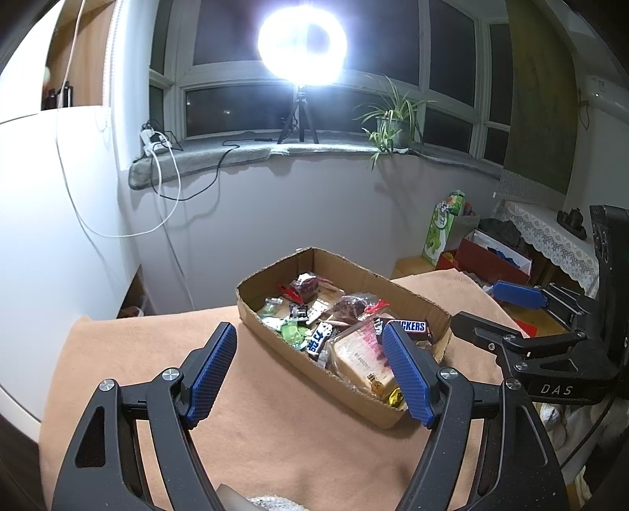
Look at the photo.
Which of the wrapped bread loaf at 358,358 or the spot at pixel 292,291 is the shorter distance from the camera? Going with the wrapped bread loaf at 358,358.
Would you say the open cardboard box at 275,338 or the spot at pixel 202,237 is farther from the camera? The spot at pixel 202,237 is farther.
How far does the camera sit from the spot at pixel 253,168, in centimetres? I'd say 63.2 cm.
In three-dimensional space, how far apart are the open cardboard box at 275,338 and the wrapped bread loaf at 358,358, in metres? Close to 0.094 m.
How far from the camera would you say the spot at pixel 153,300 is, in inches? I'd estimate 29.6 in.
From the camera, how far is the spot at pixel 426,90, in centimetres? I'd say 126.3 cm.
